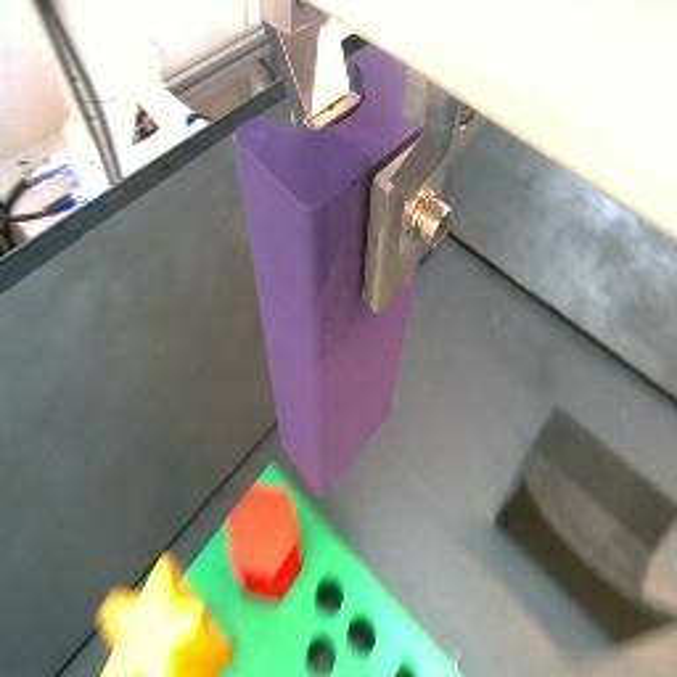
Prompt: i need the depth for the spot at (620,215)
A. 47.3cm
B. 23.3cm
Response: A. 47.3cm

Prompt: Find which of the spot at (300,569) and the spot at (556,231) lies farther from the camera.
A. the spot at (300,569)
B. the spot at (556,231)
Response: B. the spot at (556,231)

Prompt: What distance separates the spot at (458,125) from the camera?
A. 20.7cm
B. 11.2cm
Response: B. 11.2cm

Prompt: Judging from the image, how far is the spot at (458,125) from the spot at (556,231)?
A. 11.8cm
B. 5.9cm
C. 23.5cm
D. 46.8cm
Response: D. 46.8cm

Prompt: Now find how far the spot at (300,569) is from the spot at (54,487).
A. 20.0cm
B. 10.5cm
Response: A. 20.0cm

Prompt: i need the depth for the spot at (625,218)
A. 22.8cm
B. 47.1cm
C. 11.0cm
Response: B. 47.1cm

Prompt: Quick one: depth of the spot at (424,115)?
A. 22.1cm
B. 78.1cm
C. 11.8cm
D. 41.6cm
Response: C. 11.8cm

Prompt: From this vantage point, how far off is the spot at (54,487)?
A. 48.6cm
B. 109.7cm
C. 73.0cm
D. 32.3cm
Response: D. 32.3cm

